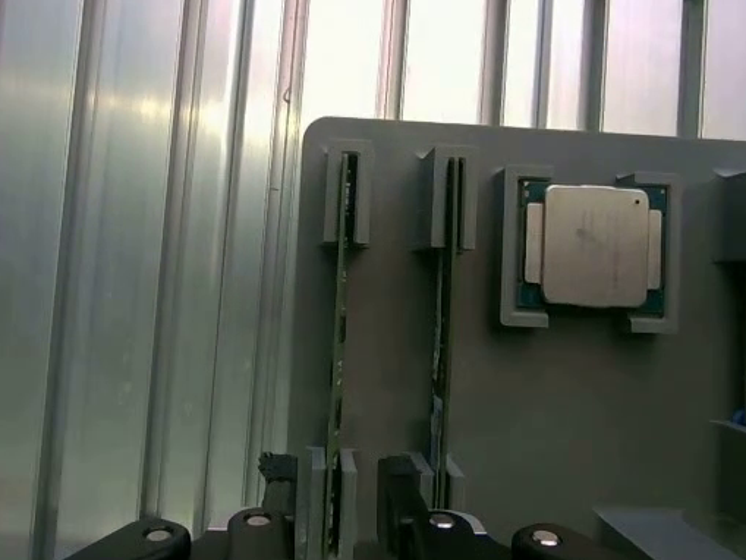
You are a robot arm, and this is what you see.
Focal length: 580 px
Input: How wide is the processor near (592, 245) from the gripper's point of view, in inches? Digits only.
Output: 2.0
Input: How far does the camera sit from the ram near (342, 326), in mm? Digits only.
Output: 203
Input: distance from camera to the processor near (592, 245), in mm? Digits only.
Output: 203
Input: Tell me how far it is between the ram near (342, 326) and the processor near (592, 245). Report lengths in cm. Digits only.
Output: 9.3
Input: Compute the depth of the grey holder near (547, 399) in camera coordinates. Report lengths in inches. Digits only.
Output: 8.4
